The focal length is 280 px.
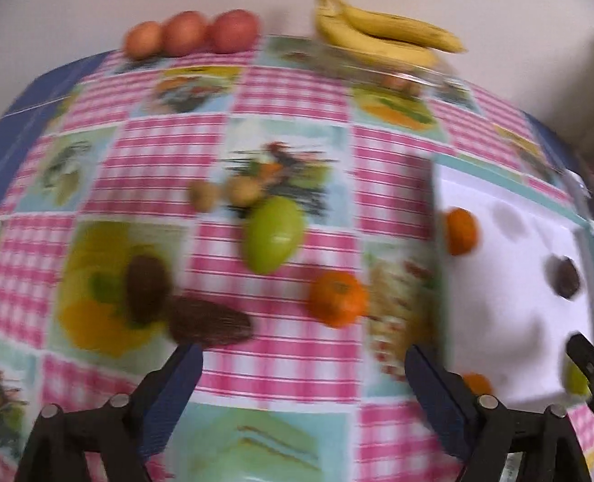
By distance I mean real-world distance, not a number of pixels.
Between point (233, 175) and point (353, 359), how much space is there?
0.171 meters

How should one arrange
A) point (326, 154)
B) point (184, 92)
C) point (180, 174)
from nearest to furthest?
point (180, 174)
point (326, 154)
point (184, 92)

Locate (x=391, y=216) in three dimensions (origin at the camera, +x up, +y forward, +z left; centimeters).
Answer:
(2.1, 22.4, -7.8)

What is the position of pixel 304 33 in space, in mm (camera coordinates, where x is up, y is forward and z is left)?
(356, 381, -11)

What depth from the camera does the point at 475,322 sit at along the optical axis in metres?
0.183

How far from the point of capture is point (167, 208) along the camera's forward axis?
0.208 m

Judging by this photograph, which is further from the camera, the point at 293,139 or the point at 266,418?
the point at 293,139

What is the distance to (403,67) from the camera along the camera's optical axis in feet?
0.892

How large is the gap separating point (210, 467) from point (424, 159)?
1.041 feet

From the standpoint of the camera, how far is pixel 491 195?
0.245m

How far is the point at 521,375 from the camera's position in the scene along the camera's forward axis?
164 millimetres

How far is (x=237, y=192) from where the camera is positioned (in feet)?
0.648

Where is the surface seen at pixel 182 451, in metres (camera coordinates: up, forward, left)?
(-0.131, 0.127, 0.074)

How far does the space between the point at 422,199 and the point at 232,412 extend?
230 millimetres

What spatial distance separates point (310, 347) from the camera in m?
0.170

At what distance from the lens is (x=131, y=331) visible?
16.1cm

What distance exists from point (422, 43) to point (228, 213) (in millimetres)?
339

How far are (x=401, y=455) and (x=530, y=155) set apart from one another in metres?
0.445

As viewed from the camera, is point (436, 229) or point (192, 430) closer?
point (192, 430)

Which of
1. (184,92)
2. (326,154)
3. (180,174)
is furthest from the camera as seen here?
(184,92)

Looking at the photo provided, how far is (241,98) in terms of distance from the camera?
272mm

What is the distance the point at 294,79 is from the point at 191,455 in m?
0.382

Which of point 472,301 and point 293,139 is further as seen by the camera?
point 293,139
